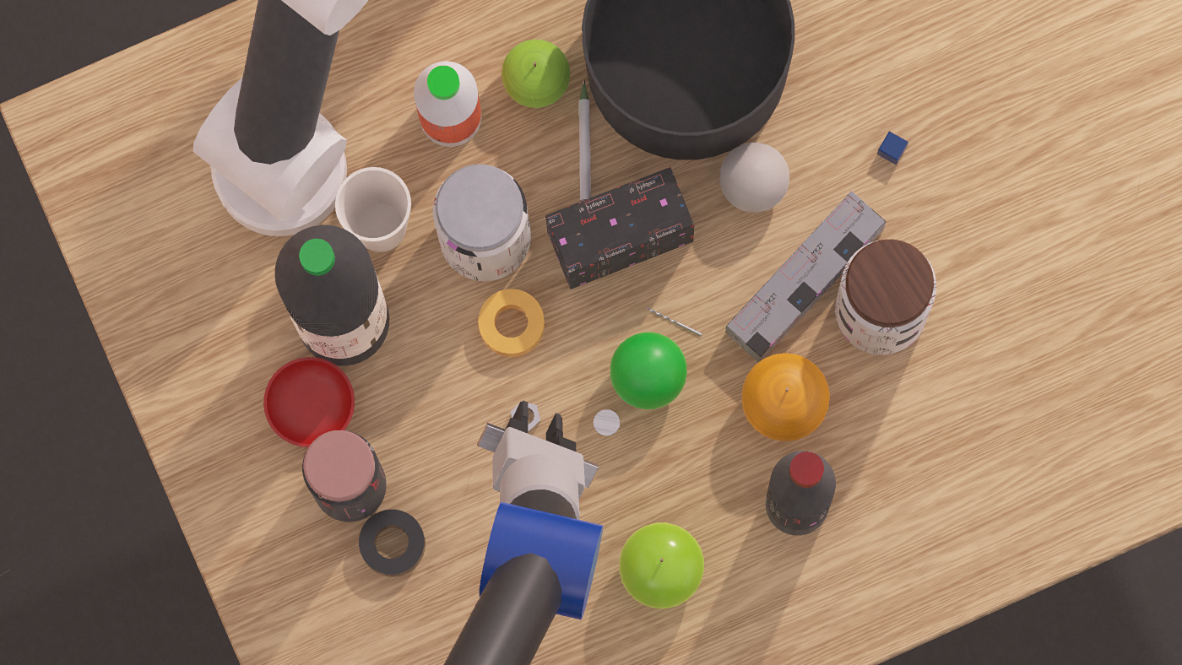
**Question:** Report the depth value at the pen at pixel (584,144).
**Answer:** Roughly 3.74 m.

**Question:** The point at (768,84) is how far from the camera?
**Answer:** Roughly 3.76 m.

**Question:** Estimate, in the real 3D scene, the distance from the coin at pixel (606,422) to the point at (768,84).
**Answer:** Roughly 0.36 m.

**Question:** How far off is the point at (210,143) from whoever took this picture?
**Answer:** Roughly 3.61 m.

